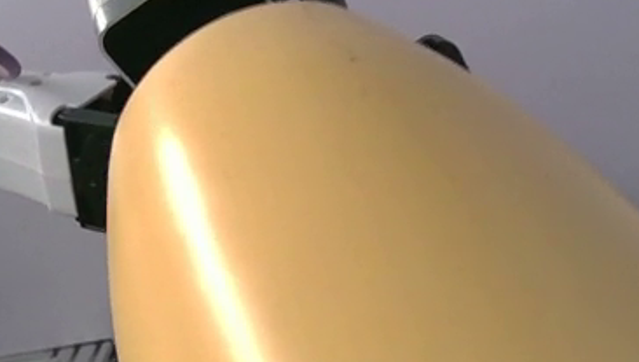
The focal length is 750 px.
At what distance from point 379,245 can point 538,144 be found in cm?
3.0

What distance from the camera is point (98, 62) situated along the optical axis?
76.1cm

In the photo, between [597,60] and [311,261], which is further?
[597,60]

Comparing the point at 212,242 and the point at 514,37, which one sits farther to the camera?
the point at 514,37

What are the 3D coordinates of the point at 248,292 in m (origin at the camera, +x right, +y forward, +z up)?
(-0.008, 0.080, -0.012)

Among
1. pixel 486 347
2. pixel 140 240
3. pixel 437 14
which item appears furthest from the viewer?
pixel 437 14

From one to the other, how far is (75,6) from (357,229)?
0.726 meters

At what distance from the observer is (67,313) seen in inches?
35.30

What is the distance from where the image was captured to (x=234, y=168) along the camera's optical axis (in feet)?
0.304

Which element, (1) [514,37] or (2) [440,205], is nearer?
(2) [440,205]

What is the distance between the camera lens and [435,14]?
73.8 centimetres

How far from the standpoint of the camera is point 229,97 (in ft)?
0.338

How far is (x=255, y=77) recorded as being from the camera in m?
0.105

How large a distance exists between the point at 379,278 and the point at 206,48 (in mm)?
56

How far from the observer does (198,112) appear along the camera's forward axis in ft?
0.340

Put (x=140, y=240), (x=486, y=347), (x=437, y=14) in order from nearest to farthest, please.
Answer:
(x=486, y=347), (x=140, y=240), (x=437, y=14)

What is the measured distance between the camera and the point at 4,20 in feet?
2.453

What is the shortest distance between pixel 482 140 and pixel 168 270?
41 millimetres

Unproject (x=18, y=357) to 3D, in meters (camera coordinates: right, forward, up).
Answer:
(-0.386, 0.915, -0.225)

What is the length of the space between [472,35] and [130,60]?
1.950 feet

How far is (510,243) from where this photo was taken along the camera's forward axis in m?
0.078

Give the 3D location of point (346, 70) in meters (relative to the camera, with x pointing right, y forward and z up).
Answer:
(0.003, 0.103, 0.015)

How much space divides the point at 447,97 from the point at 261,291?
3.9cm
